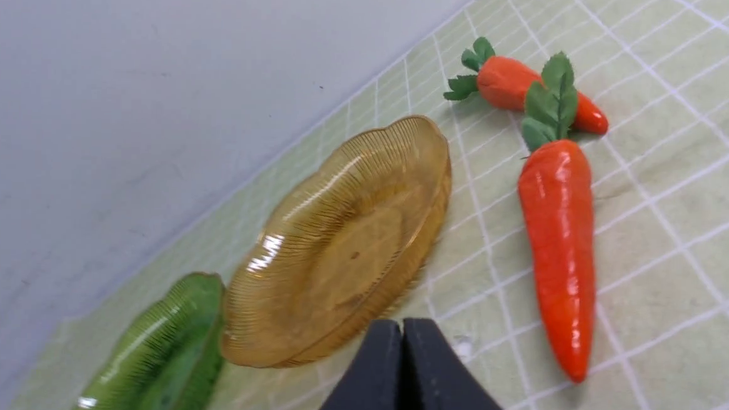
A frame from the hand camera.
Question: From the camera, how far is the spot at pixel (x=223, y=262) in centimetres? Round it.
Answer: 70

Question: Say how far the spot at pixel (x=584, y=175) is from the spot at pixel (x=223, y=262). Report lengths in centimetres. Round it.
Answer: 50

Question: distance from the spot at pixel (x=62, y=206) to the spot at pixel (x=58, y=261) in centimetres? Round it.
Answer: 12

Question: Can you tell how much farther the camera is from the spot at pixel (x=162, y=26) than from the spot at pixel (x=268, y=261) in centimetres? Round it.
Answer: 21

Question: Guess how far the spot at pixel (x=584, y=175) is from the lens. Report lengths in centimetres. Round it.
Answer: 31

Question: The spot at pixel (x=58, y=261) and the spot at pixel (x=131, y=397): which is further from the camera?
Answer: spot at pixel (x=58, y=261)

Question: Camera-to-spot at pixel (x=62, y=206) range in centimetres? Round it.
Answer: 92

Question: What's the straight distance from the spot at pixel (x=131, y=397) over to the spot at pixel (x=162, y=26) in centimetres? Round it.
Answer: 45

